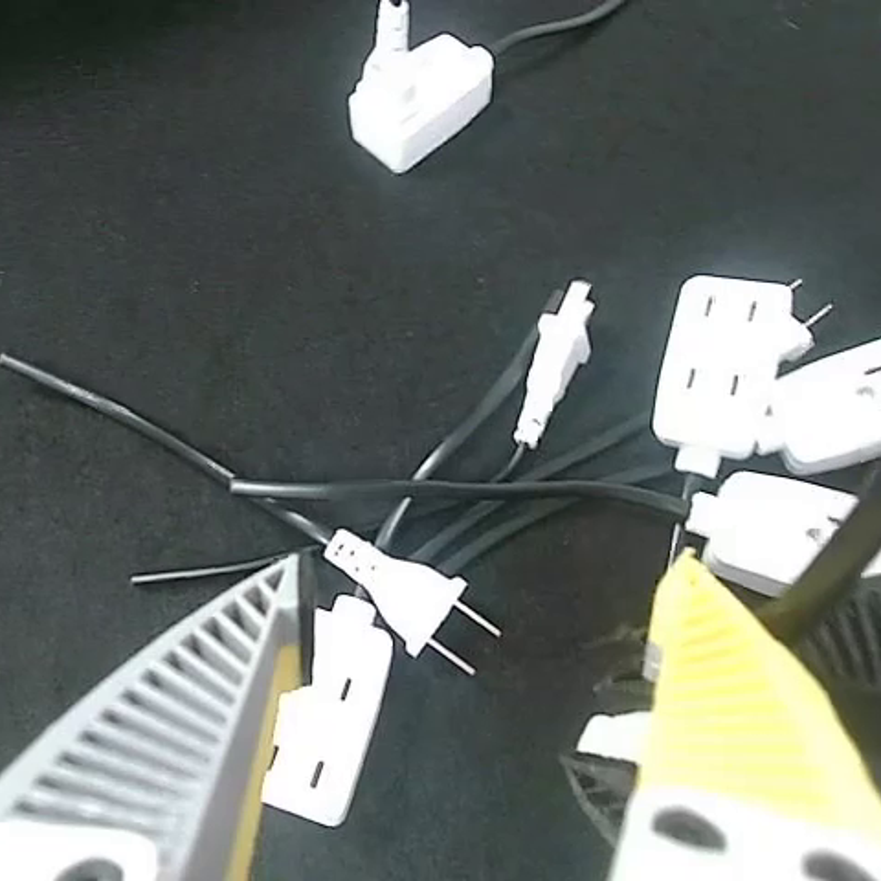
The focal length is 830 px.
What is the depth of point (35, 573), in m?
0.254
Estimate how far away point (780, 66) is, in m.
0.323
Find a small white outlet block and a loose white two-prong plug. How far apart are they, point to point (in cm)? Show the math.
Small white outlet block: pixel (327, 718), depth ≈ 21.5 cm
Loose white two-prong plug: pixel (401, 591), depth ≈ 23.2 cm
Gap in the image plane ≈ 3.5 cm
Depth gap = 23.2 − 21.5 = 1.7 cm
Distance = √(gap in the image plane² + depth gap²) = √(3.5² + 1.7²) = 3.9 cm
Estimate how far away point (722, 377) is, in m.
0.241
